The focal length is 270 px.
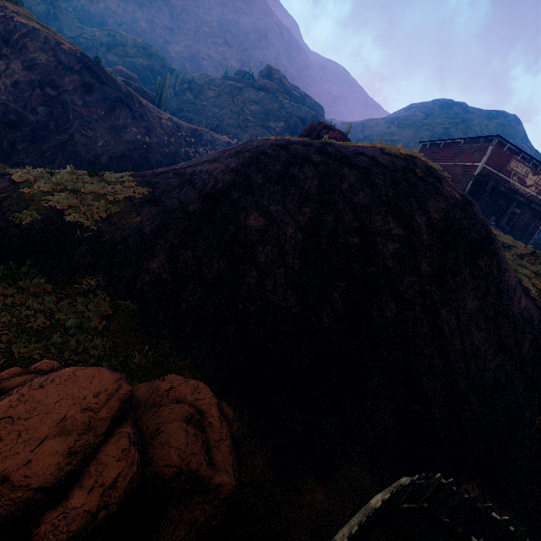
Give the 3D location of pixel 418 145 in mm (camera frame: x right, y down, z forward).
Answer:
(30282, -25596, 55531)

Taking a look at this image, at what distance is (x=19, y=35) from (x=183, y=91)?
1394 inches

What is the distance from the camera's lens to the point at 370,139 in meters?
62.0

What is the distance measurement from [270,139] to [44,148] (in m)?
15.9

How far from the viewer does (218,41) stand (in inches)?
2808

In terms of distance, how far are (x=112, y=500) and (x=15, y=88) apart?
27318mm

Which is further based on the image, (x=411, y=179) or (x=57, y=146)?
(x=57, y=146)

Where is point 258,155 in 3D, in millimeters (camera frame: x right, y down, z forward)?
(-604, -5685, 13328)

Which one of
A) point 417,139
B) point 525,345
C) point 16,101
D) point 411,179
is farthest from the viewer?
point 417,139

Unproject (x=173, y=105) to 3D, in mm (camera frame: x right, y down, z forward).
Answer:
(-17790, -30375, 49719)

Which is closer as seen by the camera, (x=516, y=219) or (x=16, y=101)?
(x=16, y=101)

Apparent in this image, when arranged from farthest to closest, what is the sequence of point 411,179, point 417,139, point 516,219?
point 417,139 > point 516,219 > point 411,179

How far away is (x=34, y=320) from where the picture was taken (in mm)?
6621

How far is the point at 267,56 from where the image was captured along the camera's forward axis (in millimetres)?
77625

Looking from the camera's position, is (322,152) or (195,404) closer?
(195,404)

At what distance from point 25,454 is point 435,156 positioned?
106 ft

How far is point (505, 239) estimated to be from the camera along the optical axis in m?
15.9

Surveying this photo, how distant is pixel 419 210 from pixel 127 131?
25.8 m

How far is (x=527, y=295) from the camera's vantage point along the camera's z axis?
9.79 metres

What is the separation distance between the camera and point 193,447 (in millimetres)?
3439

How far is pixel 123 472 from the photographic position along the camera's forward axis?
2.65 metres

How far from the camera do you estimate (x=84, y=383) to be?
3225 millimetres

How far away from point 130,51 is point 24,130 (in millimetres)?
50000
